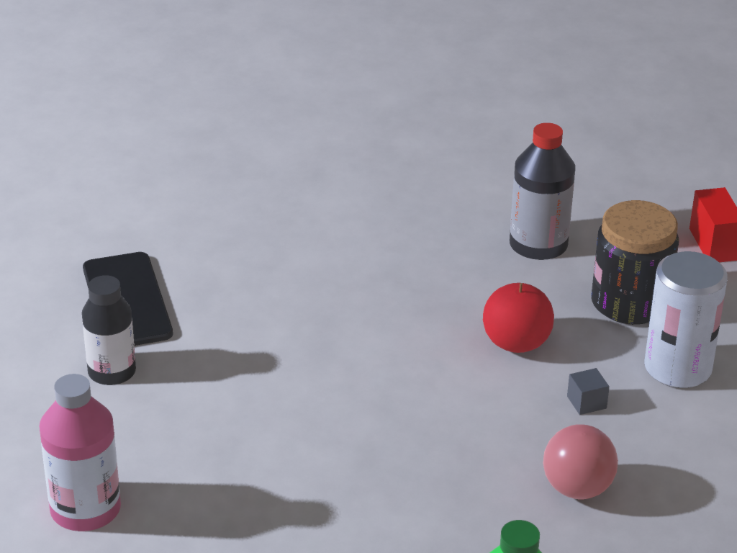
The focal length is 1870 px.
- How far does the block seen at (588, 391) sit from the bottle seen at (80, 457)? In meters, please.
= 0.48
- what is distance between the jar seen at (631, 258) and the point at (715, 351)
In meters, please.
= 0.12
- In this picture, how far from the camera is the bottle seen at (80, 457)? In meters, please.
= 1.59
- Next, the distance between the ball seen at (580, 461) and the point at (123, 286). In meters, please.
= 0.53
- Depth-wise, the ball seen at (580, 461) or the point at (123, 286): which comes first?
= ball seen at (580, 461)
- Could you estimate how far the jar seen at (631, 258) is from the camera? In meters, please.
= 1.83
- Please tell me the depth of the block seen at (588, 391) as seen from the camera. In meters, please.
= 1.76
